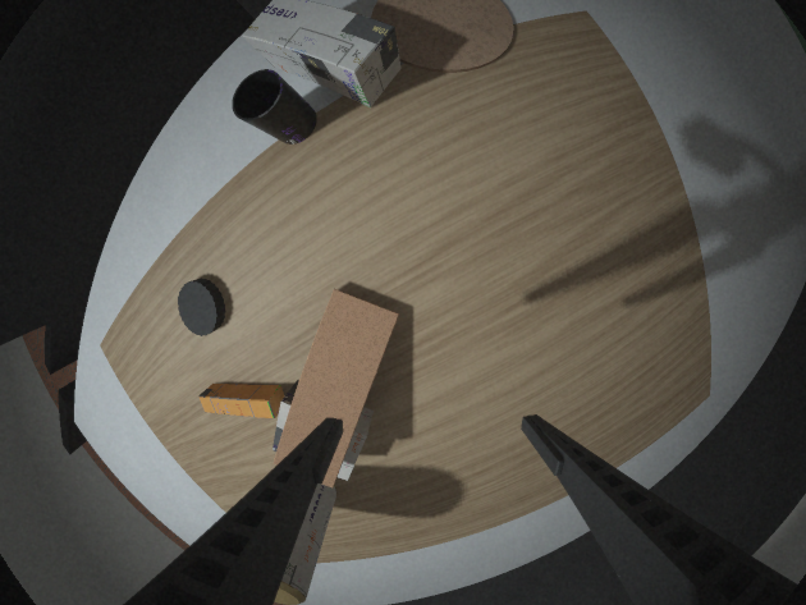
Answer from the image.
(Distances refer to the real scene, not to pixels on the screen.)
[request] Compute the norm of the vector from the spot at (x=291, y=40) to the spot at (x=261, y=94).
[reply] 1.5 inches
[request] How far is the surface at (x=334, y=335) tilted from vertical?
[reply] 69 degrees
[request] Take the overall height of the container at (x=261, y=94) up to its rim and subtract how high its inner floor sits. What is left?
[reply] 1.8 inches
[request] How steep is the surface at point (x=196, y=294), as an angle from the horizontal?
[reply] 0 degrees
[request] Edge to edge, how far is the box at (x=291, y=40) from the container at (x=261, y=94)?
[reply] 0.6 inches
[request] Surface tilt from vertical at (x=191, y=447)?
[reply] 90 degrees
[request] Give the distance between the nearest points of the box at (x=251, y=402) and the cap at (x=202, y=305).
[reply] 1.9 inches
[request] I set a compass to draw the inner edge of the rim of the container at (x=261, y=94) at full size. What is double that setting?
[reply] 1.1 inches
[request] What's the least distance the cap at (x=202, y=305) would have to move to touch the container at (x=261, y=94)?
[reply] 4.6 inches
